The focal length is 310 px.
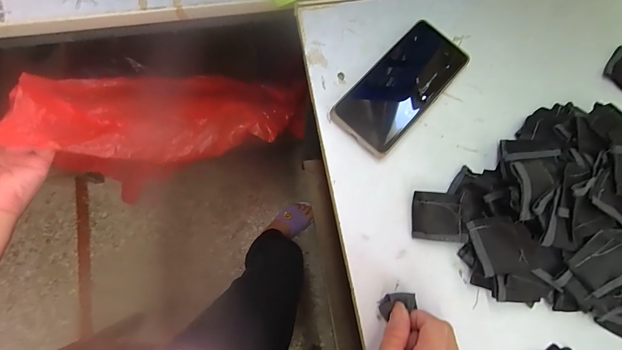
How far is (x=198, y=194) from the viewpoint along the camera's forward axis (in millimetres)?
1044

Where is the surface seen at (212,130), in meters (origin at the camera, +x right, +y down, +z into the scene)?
(-0.132, -0.059, 0.413)

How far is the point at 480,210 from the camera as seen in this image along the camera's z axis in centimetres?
29.8

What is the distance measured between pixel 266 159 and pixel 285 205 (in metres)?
0.166

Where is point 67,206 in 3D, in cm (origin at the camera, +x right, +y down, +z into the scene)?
(-80.4, 10.3, 102.3)

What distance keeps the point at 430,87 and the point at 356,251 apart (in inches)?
7.56

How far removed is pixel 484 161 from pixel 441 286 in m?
0.142

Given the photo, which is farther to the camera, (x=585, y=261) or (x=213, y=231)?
(x=213, y=231)

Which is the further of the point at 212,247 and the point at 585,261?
the point at 212,247

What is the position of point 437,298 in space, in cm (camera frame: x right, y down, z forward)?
(12.4, 12.1, 30.5)

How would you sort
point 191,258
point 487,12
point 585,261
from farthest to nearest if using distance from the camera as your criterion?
point 191,258 → point 487,12 → point 585,261

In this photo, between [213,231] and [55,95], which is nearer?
[55,95]

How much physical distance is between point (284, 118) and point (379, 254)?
0.370m

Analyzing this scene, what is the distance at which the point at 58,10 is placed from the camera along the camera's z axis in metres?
0.343

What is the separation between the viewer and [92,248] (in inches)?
39.70

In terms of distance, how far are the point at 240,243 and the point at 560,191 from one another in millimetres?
903

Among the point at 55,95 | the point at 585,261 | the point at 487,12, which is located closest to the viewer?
the point at 585,261

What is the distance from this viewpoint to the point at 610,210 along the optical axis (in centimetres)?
27.3

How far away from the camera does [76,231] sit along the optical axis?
39.71 inches

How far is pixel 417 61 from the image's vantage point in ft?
1.123

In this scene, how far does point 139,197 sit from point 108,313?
37.3cm

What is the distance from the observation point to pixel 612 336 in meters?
0.304

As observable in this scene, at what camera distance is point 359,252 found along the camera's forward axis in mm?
308
